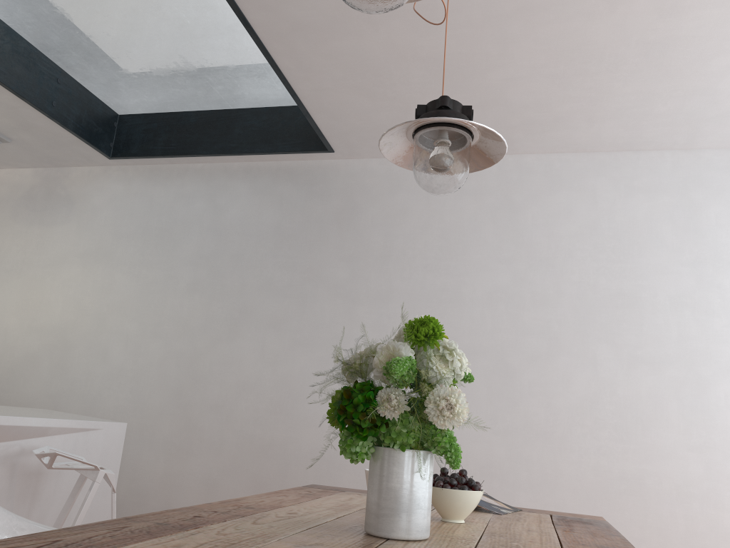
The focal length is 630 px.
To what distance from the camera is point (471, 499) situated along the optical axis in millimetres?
1511

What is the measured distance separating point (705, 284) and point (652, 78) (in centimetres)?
108

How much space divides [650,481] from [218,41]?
303 cm

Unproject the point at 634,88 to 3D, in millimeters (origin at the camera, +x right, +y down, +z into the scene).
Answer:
(1201, -826, 2813)

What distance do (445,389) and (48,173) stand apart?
4.02m

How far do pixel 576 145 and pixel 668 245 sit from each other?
2.30 feet

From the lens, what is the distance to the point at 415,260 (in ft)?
11.6

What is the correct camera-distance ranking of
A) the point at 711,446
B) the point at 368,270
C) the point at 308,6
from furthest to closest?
the point at 368,270
the point at 711,446
the point at 308,6

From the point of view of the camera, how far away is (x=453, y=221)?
354 centimetres

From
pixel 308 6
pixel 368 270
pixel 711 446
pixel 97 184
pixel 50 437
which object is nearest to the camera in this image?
pixel 308 6

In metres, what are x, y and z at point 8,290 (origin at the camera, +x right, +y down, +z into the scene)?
(-2.36, 0.11, 4.18)

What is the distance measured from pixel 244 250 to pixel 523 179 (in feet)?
5.53

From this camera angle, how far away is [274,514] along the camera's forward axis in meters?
1.41

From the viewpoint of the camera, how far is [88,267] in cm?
407

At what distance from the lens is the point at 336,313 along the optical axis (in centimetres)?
357

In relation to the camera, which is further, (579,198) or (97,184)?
(97,184)

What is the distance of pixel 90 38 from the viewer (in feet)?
10.9

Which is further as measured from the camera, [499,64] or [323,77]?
[323,77]

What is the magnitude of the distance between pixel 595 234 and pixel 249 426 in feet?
7.04

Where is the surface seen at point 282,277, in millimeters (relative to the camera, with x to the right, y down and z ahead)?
(-484, 19, 3713)

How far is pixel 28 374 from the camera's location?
397 centimetres

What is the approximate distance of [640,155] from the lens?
11.1 ft

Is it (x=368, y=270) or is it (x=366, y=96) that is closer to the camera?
(x=366, y=96)
